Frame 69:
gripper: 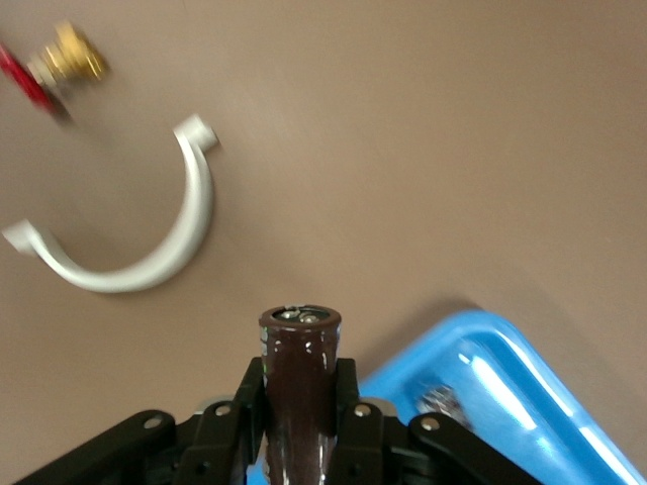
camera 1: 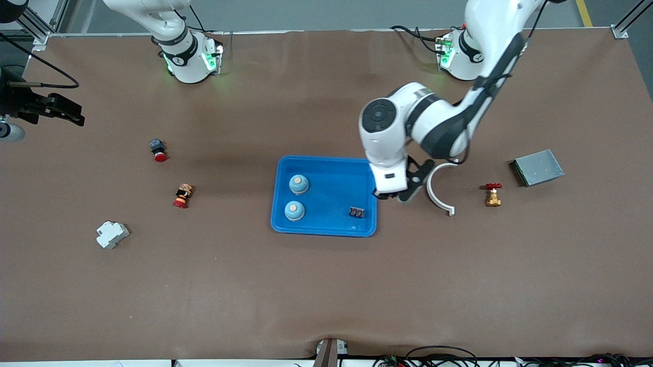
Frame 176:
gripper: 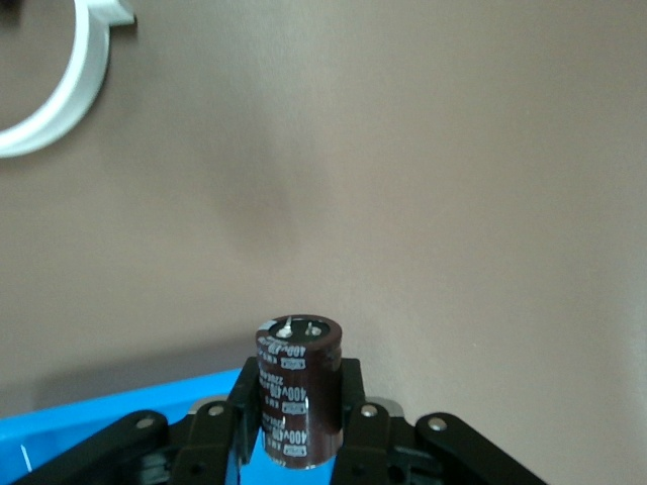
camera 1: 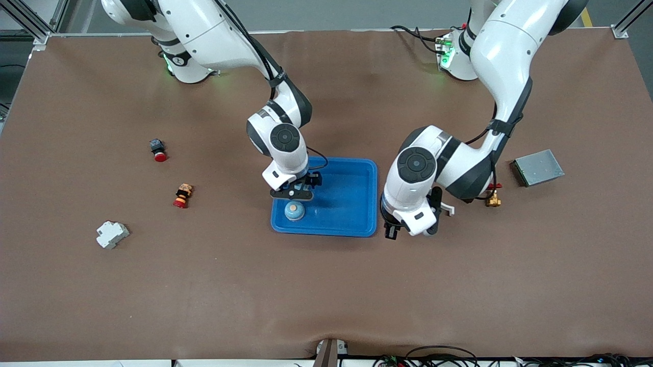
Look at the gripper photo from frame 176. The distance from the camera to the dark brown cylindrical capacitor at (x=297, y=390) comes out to 127 millimeters.
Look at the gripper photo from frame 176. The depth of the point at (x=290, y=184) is 278 millimeters.
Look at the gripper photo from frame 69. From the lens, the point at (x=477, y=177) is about 317 millimeters away.
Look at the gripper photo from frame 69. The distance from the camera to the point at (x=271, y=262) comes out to 331 millimeters.
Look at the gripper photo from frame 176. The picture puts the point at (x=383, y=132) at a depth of 278 millimeters.
